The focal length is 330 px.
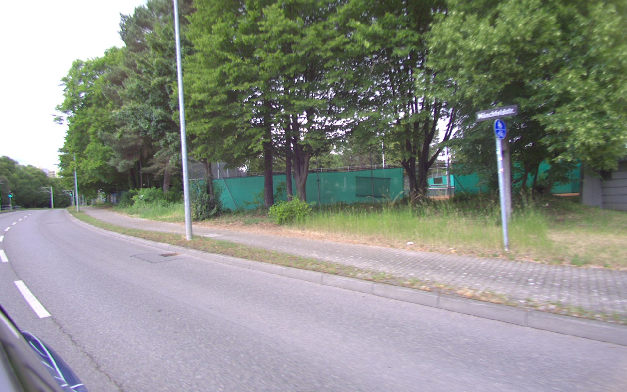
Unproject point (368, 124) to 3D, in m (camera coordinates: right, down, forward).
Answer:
(2.30, -2.63, 12.60)

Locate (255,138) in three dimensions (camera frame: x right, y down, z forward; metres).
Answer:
(-2.11, -2.19, 12.96)

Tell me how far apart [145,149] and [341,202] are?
23824mm

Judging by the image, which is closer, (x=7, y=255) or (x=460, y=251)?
(x=460, y=251)

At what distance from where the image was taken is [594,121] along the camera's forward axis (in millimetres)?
6473

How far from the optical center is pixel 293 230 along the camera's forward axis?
1101cm

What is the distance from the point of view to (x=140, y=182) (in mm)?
35262

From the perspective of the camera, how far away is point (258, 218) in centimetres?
1430

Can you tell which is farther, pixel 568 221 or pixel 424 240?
pixel 568 221

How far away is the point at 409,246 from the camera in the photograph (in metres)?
7.73

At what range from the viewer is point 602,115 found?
6.76 meters

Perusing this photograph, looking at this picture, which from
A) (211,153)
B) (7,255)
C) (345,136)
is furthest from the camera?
(211,153)

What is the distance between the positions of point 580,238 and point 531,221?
102 centimetres

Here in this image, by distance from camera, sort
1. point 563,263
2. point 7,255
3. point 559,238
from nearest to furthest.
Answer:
point 563,263 < point 559,238 < point 7,255

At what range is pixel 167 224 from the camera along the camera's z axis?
16.2 m

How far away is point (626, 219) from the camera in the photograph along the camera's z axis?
9.32 metres

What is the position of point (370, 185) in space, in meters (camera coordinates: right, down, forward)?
(3.44, -0.50, 18.29)

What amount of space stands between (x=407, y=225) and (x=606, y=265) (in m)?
4.24

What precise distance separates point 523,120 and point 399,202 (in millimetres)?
8453

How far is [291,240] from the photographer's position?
950cm

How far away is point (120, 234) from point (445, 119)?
14463mm

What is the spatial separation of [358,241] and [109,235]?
36.7 feet
